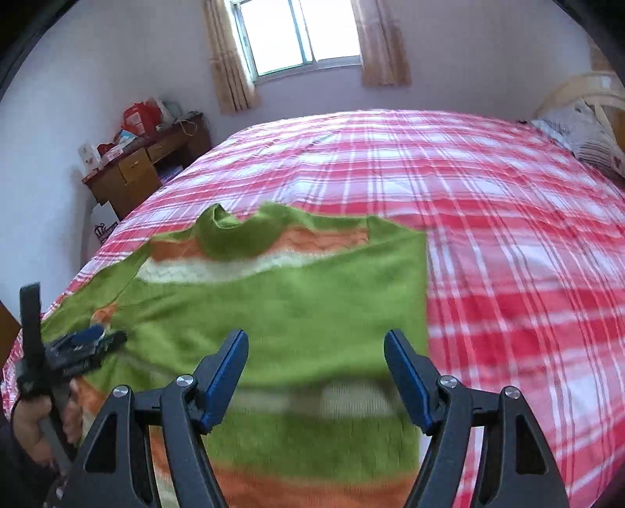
Of point <390, 263> and point <149, 177>, which has the smaller depth? Reply in plain English. Depth-wise, of point <390, 263> and point <149, 177>, the nearer is point <390, 263>.
From the camera's point of view, is point <162, 351> more than 3.5 inches away? yep
Looking at this photo, would you say point <435, 264> is nearer to the camera than point <466, 340>? nope
Camera-to-point <189, 157> range? Reply in plain English. Along the camera's viewing axis, point <189, 157> is 71.3 inches out.
From where this photo was taken, how far away is point <262, 330>? Reply in plain English. The camera sees point <262, 330> at a depth of 7.6 inches.
